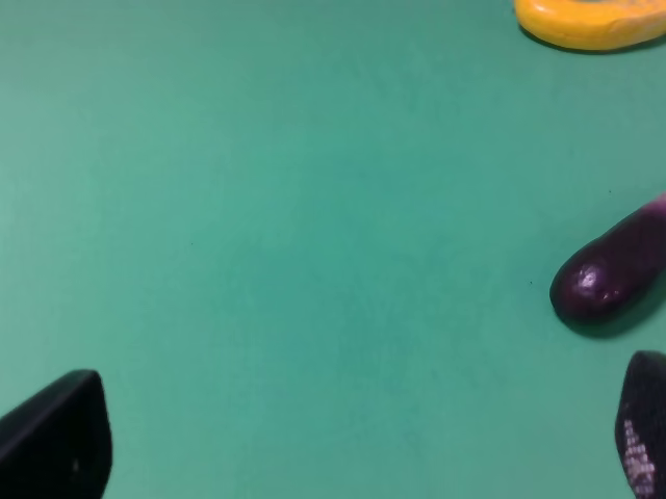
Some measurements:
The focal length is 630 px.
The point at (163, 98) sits 49.3 centimetres from the camera.
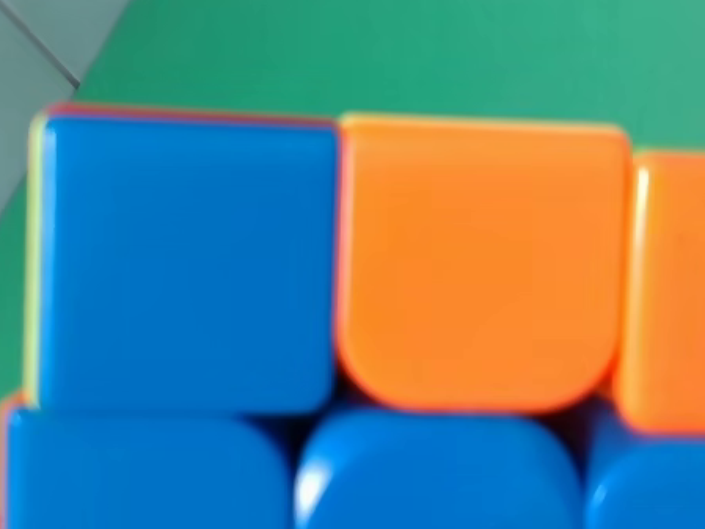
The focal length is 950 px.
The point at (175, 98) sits 54.9 centimetres from the camera.
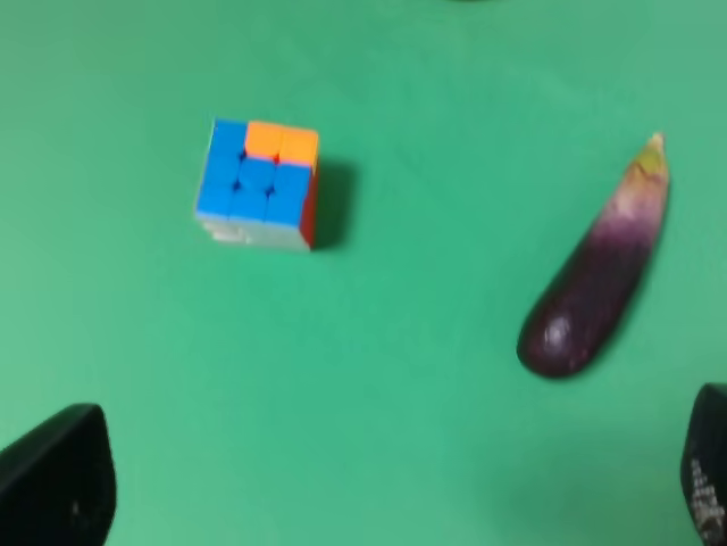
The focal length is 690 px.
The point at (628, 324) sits 41.3 centimetres from the camera.
